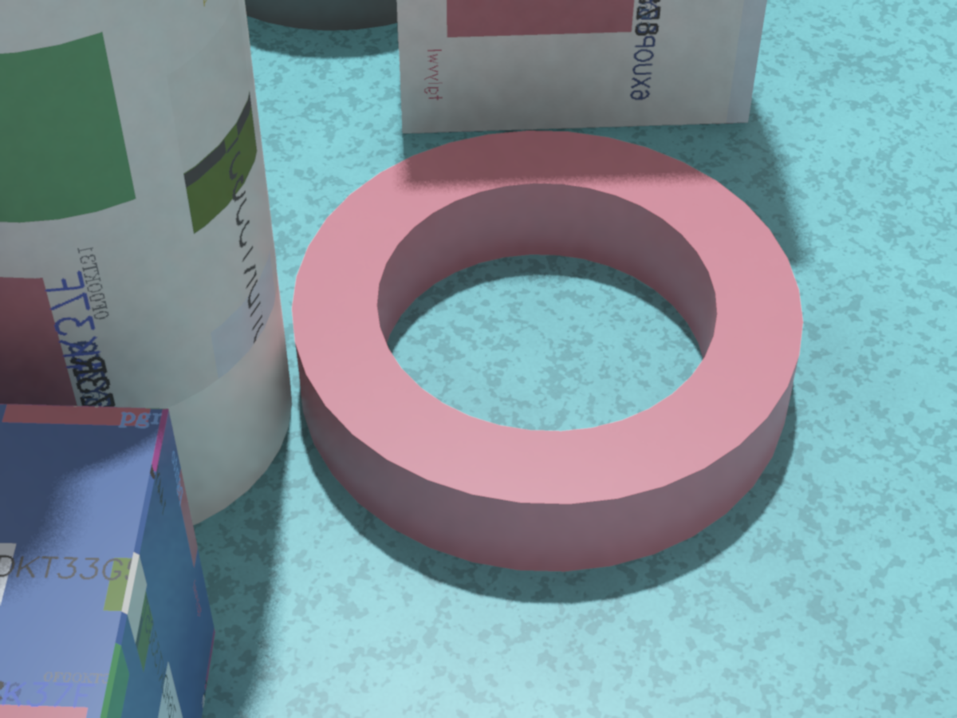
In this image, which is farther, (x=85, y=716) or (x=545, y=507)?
(x=545, y=507)

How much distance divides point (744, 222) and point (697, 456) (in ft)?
0.234

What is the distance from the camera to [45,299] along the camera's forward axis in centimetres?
30.9

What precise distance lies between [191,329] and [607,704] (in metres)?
0.111

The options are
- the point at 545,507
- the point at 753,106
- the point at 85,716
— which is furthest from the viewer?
the point at 753,106

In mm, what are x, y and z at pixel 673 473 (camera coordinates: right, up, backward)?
(40, -23, -349)

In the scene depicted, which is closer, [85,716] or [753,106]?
[85,716]

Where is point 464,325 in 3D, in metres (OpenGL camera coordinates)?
(-0.003, 0.008, -0.409)

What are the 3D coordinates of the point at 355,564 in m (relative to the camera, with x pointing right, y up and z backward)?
(-0.026, -0.044, -0.363)

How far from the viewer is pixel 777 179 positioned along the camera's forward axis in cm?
44.3

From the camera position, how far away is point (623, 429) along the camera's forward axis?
1.170 feet

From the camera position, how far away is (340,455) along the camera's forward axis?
0.369m

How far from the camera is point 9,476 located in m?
0.286

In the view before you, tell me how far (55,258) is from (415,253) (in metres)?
0.118

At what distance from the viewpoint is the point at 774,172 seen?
0.445 meters

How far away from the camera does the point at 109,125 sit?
0.284m

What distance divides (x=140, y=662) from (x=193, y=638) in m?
0.047

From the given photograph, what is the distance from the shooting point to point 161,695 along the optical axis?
298mm

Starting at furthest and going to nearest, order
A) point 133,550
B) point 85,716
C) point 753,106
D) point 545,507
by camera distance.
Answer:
1. point 753,106
2. point 545,507
3. point 133,550
4. point 85,716

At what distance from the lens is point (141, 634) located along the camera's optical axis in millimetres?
280

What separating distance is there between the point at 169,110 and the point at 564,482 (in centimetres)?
11.3

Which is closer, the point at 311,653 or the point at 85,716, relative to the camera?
the point at 85,716

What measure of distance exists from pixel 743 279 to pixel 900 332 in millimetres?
48
